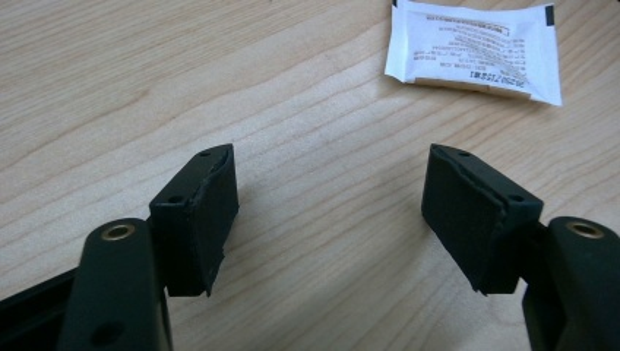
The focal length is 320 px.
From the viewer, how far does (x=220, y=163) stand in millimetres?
84

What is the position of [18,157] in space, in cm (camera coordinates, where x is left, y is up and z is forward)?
(10.0, 0.6, 10.8)

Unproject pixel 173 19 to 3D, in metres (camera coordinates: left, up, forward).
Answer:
(0.058, 0.066, 0.134)

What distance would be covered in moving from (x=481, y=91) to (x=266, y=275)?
10.5cm

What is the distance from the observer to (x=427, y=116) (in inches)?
4.78

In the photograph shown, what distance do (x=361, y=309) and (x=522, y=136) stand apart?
0.09 metres

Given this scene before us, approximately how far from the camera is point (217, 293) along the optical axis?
9.5 cm

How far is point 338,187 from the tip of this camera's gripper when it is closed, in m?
0.01

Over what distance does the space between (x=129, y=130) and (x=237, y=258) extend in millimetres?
61

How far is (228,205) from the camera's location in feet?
0.28

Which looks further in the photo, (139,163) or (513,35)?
(513,35)

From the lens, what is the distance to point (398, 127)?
119 mm

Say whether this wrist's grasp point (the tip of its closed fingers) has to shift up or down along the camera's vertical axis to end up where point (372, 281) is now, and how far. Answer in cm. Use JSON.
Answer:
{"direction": "down", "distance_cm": 3.7}

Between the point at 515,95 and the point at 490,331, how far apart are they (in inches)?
3.33

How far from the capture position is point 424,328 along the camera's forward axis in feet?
0.31

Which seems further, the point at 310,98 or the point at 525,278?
the point at 310,98

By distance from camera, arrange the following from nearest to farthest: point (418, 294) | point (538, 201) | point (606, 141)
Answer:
point (538, 201) < point (418, 294) < point (606, 141)

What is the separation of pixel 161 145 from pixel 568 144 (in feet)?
0.49

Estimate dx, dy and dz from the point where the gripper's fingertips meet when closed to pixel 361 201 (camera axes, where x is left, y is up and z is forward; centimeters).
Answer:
(-1.3, -1.3, 0.0)

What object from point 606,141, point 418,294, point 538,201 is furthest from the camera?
point 606,141

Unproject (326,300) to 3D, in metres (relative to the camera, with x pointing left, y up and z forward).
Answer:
(-0.005, -0.038, 0.096)

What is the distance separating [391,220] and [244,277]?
0.05 metres

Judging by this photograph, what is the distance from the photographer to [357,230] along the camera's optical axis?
104mm

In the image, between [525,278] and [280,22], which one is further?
[280,22]

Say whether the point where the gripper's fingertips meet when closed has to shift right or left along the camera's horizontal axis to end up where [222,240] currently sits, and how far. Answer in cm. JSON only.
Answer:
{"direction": "left", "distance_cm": 2.7}

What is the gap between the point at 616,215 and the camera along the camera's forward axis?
0.357 feet

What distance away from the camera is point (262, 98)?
0.12 metres
